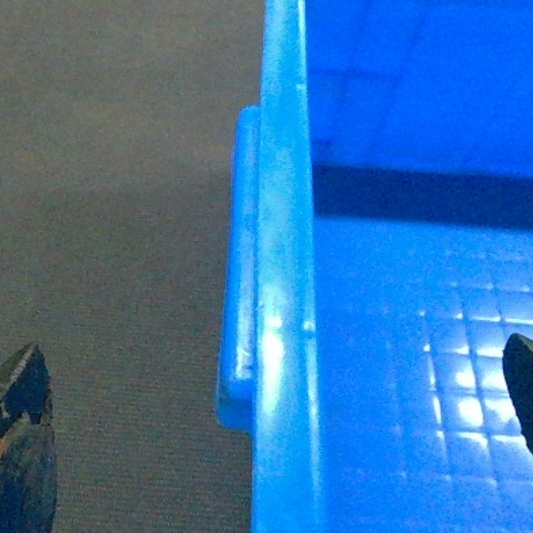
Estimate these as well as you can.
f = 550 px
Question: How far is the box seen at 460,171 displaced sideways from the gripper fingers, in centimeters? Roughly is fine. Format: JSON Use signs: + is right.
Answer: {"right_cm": 15}

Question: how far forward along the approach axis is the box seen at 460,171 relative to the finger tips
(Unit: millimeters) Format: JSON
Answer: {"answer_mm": 265}

